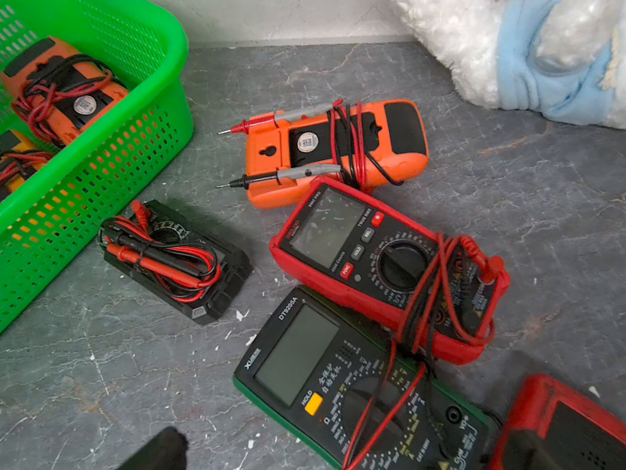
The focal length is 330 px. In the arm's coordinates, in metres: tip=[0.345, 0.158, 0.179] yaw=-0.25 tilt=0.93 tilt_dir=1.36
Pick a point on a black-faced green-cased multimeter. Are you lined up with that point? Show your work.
Black-faced green-cased multimeter: at (356, 402)
Where the gripper would land if it went straight down: (365, 436)
Gap right in the image ≈ -0.005 m
Gap up in the image ≈ 0.019 m
Image right, in the arm's axes = (cos(yaw), sin(yaw)) = (cos(-0.25), sin(-0.25)) = (0.969, -0.247)
Image up, in the arm's axes = (-sin(yaw), cos(yaw)) = (0.247, 0.969)
Move = gap right · image right + gap up · image up = -0.005 · (0.969, -0.247) + 0.019 · (0.247, 0.969) = (0.000, 0.020) m
Goal = tip + move = (0.345, 0.158) + (0.000, 0.020) = (0.345, 0.178) m
Distance to move = √(0.000² + 0.020²) = 0.02000 m
Lined up (within 0.02 m)? 0.02000 ≥ 0.02, so no
